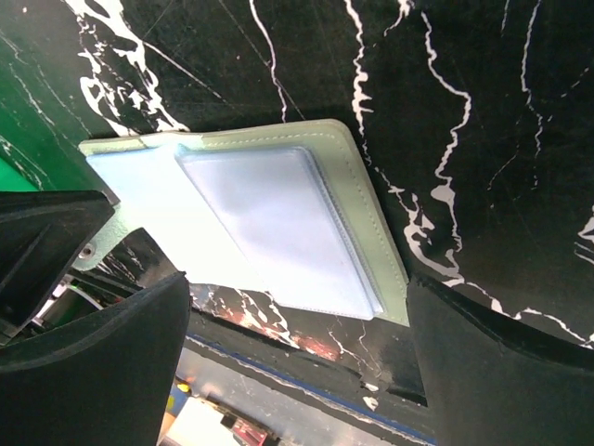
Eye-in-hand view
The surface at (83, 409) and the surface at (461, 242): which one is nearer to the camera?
surface at (83, 409)
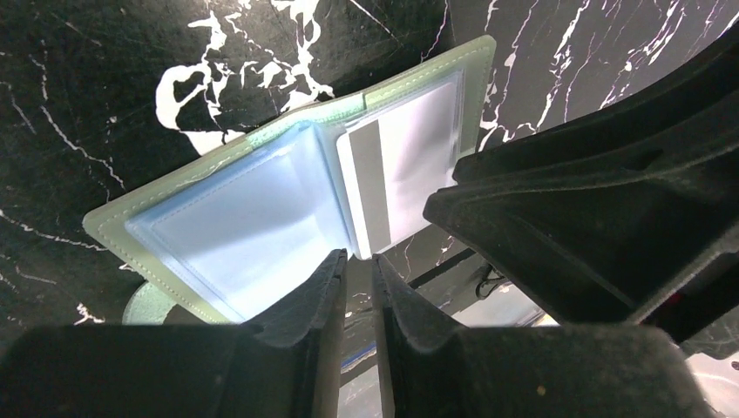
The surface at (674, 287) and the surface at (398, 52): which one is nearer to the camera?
surface at (674, 287)
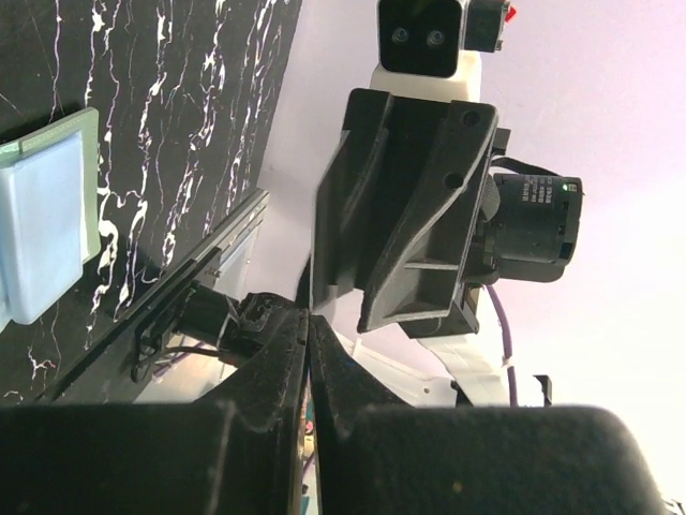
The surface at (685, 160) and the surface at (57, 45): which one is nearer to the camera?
surface at (57, 45)
